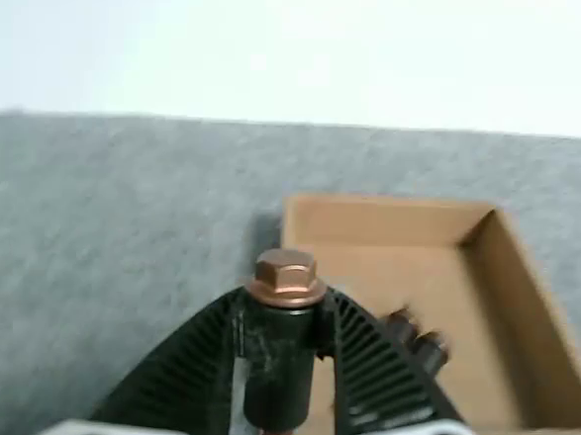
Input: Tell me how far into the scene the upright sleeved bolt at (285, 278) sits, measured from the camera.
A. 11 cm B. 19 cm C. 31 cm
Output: A
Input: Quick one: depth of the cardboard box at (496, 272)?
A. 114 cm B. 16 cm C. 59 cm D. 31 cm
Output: D
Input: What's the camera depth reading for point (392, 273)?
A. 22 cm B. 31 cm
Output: B
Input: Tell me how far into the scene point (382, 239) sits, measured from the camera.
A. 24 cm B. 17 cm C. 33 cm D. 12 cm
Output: C
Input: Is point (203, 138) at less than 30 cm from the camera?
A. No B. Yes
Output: A
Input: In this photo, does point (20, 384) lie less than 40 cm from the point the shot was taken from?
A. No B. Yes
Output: B
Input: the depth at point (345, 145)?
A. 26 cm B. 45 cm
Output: B
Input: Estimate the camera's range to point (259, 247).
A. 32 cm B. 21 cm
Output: A
